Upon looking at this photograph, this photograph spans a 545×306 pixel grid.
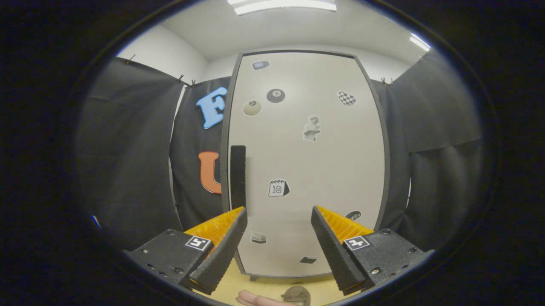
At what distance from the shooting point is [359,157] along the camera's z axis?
0.837 ft

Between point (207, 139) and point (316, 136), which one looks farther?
point (207, 139)

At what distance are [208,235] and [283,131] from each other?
24.4 centimetres

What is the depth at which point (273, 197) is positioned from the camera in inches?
10.24

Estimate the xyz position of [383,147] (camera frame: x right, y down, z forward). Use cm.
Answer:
(25.6, -2.0, 25.2)

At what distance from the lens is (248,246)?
25.1 centimetres

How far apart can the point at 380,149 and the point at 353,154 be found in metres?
0.080

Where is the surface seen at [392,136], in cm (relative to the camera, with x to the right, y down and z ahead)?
(84.1, -14.9, 71.5)

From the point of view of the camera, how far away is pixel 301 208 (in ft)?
0.830

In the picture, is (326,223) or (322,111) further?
(322,111)

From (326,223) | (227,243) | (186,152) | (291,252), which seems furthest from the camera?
(186,152)

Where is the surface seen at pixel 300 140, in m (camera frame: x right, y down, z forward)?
(0.048, -0.031, 0.271)

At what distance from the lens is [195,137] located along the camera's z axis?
0.841m

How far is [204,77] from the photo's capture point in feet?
4.967

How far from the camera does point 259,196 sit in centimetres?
26.3

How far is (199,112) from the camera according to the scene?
35.33 inches

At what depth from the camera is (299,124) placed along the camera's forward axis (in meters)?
0.275

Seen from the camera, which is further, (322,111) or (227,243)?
(322,111)

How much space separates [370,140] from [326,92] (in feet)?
0.546

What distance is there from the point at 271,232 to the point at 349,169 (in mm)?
228

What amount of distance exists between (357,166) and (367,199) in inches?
3.61

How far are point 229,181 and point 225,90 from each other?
99.8 cm

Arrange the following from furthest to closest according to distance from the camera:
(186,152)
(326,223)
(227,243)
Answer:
1. (186,152)
2. (326,223)
3. (227,243)
